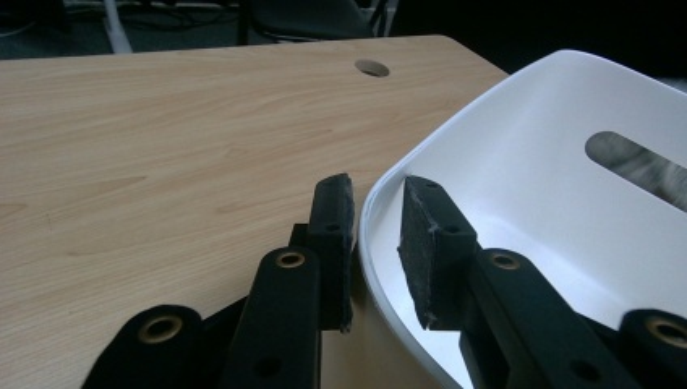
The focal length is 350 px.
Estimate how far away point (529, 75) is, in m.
0.221
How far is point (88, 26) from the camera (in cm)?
155.8
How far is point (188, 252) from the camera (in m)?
0.231
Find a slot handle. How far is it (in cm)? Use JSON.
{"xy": [640, 162], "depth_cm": 22.8}
